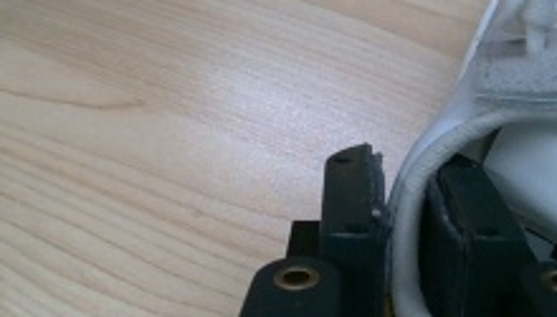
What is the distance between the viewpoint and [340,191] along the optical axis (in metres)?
0.09

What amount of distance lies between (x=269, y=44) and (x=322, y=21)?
0.063 ft

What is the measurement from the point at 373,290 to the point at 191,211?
3.76 inches

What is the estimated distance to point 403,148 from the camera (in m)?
0.16

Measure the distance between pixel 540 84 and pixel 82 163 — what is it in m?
0.14

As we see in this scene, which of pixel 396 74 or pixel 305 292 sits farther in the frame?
pixel 396 74

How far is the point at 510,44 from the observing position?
88mm

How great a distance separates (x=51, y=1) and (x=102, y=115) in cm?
5.1

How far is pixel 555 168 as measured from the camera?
8.8 centimetres

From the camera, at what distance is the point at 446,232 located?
3.23 inches

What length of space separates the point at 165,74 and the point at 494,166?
120 mm

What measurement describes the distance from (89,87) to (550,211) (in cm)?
14.9

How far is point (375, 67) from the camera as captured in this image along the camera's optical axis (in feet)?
0.57

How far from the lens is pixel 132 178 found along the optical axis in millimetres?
174

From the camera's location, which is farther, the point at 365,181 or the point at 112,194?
the point at 112,194

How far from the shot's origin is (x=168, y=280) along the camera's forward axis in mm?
160

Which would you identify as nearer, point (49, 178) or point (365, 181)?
point (365, 181)

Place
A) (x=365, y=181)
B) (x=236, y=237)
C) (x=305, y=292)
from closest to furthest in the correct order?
1. (x=305, y=292)
2. (x=365, y=181)
3. (x=236, y=237)

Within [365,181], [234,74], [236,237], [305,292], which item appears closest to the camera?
[305,292]

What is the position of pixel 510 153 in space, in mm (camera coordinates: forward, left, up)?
(93, -41, 1)

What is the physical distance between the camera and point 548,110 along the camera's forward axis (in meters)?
0.08

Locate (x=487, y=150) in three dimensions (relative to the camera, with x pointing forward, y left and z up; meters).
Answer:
(0.098, -0.039, 0.001)

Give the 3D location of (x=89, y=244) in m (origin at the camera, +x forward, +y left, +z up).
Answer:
(0.168, 0.054, -0.025)
